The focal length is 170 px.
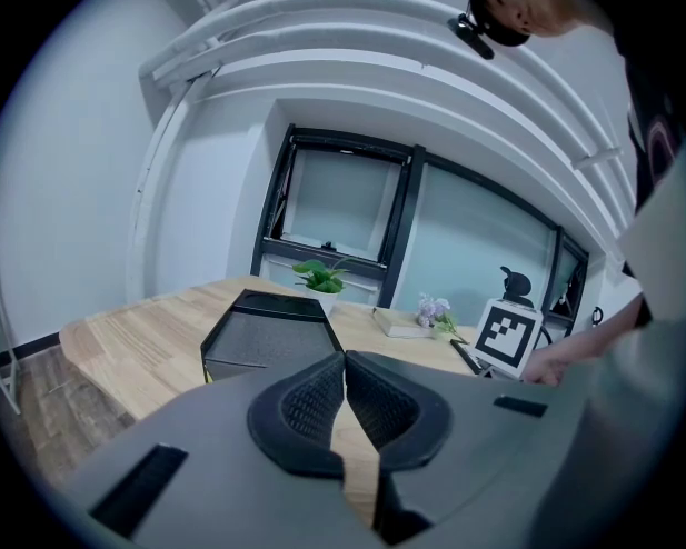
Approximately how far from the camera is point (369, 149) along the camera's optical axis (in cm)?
94.4

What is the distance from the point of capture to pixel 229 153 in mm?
736

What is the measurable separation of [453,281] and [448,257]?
190 mm

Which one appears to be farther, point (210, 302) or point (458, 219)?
point (458, 219)

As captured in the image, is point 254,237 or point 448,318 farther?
point 254,237

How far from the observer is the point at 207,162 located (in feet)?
2.464

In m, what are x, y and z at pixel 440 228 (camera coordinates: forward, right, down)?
(1.072, 0.697, -0.329)

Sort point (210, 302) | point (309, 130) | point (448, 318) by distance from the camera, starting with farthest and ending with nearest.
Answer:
point (309, 130) > point (448, 318) > point (210, 302)

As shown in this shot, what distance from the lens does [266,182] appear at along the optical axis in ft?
3.138

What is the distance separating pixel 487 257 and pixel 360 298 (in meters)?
1.059

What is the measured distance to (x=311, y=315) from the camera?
0.366m

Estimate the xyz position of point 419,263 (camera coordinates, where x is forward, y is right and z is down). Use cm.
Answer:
(112.3, 54.3, -7.5)

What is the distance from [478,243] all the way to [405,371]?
56.54 inches

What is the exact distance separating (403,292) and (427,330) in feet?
2.098

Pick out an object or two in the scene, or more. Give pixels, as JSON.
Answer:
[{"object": "windows", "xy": [347, 205]}]

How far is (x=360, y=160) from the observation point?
1083 millimetres

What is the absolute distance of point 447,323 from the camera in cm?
50.3

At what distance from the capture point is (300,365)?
8.8cm
